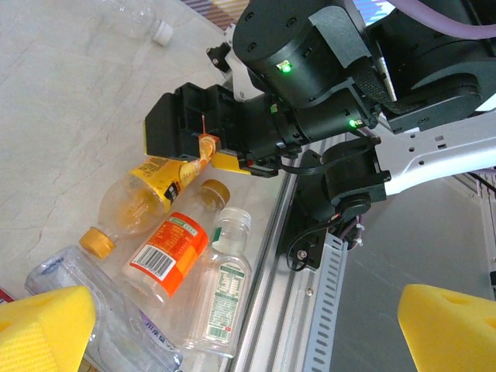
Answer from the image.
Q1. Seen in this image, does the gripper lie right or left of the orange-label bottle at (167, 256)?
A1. right

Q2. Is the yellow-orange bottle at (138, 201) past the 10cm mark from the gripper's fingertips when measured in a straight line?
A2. yes

